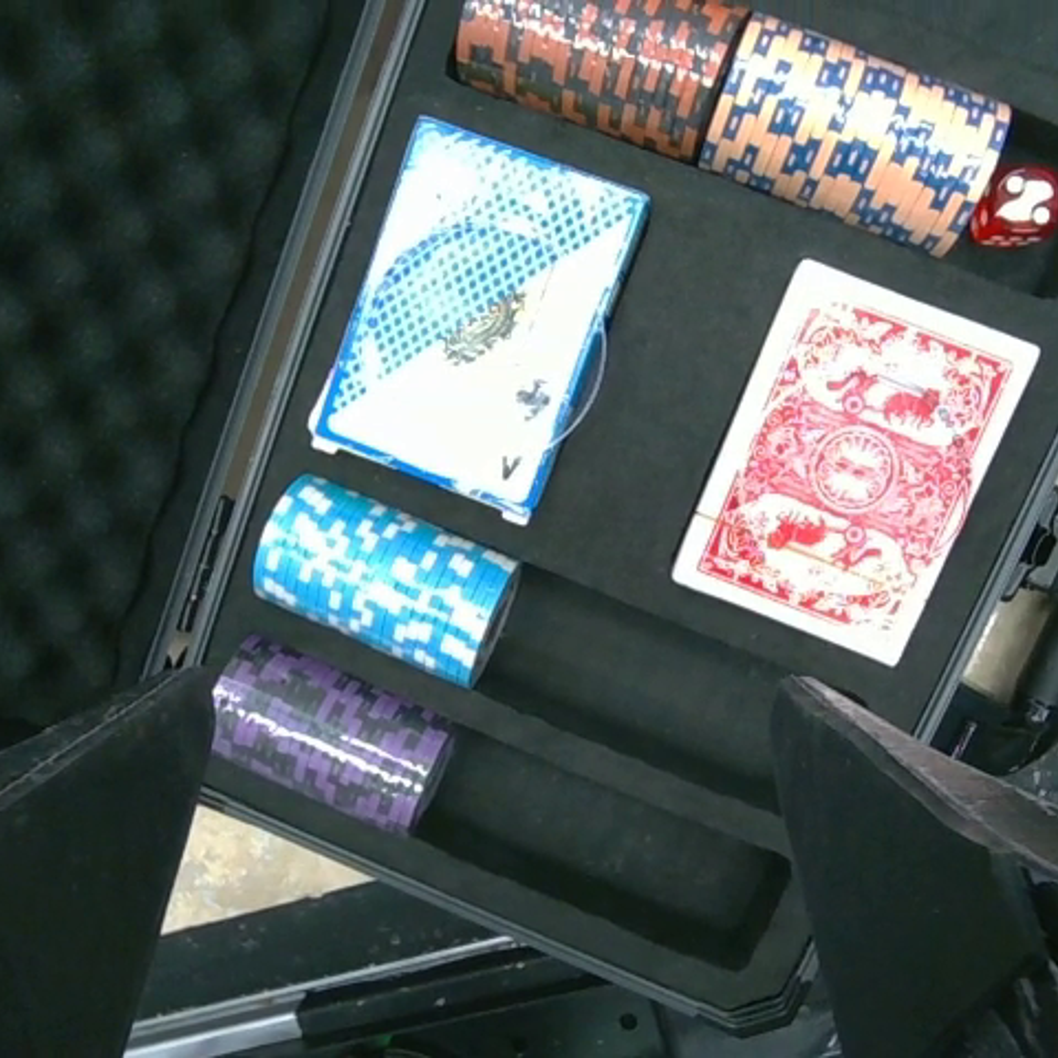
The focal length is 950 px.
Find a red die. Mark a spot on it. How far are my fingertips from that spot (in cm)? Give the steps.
Where the fingertips would meet: at (489, 690), depth ≈ 14.8 cm
Red die: at (1021, 208), depth ≈ 24.9 cm
Forward = object depth - fingertip depth = 24.9 - 14.8 = 10.1 cm
Right of the fingertips ≈ 13.5 cm
Down from the fingertips ≈ -11.0 cm
Total distance = √(forward² + right² + down²) = √(10.1² + 13.5² + (-11.0)²) = 20.1 cm
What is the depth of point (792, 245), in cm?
25.0
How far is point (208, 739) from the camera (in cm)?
14.7
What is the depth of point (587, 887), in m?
0.296
